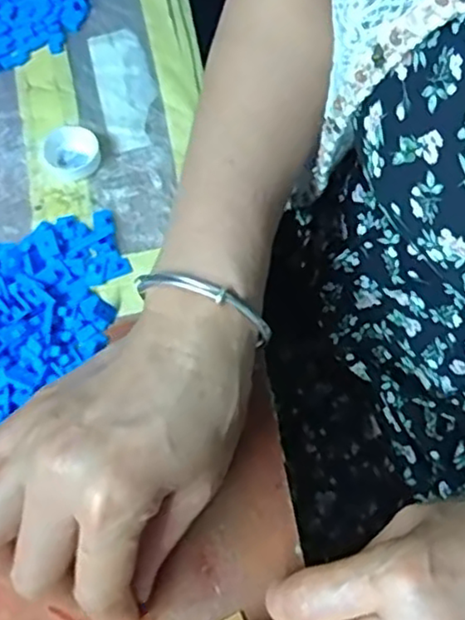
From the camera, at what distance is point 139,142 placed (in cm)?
40.1

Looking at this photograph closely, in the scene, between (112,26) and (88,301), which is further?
(112,26)

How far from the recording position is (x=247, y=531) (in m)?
0.318

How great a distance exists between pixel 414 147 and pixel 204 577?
0.677 ft

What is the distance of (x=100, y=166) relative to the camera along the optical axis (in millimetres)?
392

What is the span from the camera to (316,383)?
43.3 cm

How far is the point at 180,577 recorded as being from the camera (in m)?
0.314

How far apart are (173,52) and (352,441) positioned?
0.898ft

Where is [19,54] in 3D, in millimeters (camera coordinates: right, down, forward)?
(-139, -168, 432)

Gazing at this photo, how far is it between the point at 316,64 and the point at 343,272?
0.118 m

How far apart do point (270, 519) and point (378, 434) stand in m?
0.118

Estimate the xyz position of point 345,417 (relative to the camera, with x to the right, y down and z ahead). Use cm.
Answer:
(7.1, 6.4, 41.7)

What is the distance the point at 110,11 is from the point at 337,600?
0.388 metres

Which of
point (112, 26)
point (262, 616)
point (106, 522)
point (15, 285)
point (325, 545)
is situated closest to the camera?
point (106, 522)

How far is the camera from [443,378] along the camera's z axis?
362 mm

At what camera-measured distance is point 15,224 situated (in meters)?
0.383

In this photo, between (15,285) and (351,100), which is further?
(15,285)

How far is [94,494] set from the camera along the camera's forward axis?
0.805ft

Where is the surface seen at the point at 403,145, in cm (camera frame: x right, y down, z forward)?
(6.3, -6.1, 23.3)

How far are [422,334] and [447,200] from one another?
0.146 metres

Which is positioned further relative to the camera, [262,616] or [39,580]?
[262,616]

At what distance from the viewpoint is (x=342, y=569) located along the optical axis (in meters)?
0.256

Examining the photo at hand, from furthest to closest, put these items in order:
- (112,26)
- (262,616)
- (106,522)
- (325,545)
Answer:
(112,26), (325,545), (262,616), (106,522)
